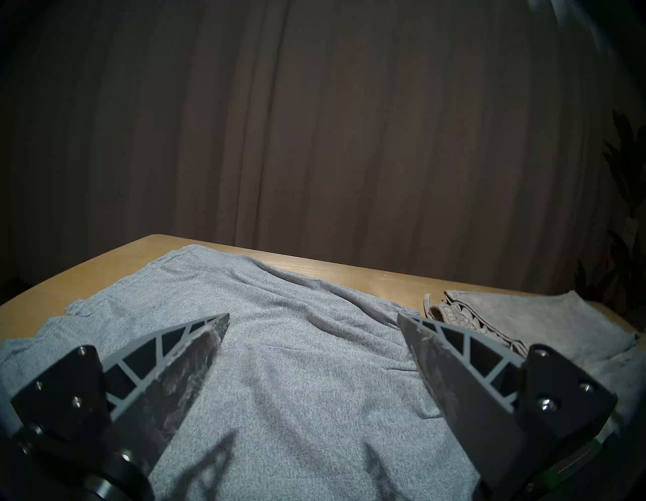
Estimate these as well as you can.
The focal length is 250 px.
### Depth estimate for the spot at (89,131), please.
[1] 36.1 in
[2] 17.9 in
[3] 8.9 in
1

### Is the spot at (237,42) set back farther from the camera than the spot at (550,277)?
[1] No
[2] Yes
1

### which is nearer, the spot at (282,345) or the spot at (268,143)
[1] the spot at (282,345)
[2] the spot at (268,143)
1

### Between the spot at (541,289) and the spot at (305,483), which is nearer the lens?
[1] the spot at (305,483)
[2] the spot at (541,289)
1

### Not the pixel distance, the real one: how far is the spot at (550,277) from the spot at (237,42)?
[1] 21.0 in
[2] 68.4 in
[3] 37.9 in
2

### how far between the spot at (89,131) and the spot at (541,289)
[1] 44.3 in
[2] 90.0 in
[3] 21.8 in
2

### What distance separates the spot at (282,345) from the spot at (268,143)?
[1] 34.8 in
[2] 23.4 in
1

